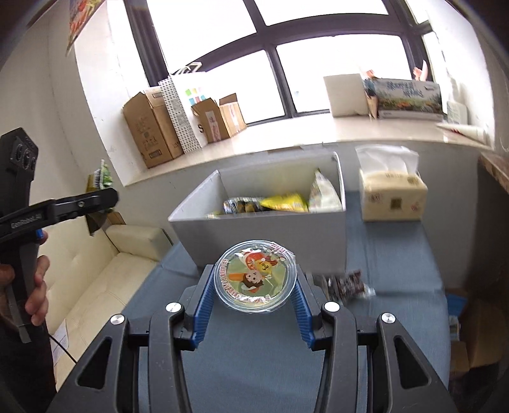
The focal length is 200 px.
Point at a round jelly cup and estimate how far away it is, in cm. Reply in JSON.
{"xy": [244, 304], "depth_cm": 9.7}
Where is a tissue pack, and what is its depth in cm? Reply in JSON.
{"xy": [389, 195], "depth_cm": 28.6}
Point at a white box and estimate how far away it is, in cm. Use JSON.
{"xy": [315, 237], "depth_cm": 24.2}
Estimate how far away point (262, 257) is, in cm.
11.2
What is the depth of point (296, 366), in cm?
18.1
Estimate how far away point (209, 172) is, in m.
0.585
